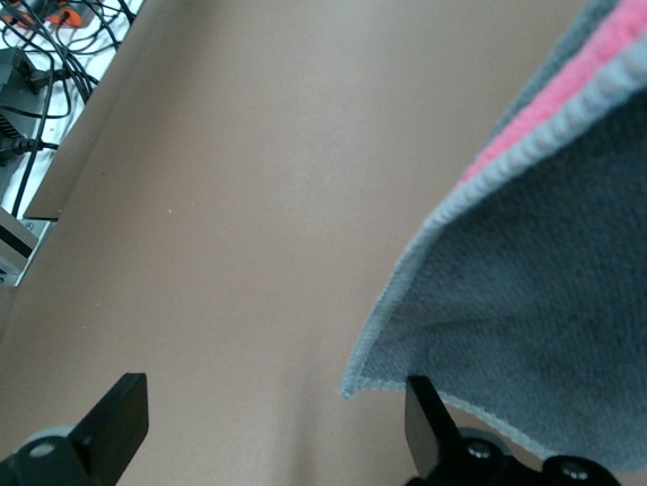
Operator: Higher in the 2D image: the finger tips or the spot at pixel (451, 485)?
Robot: the finger tips
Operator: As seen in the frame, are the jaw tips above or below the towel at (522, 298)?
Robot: below
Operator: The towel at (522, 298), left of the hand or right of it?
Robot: right
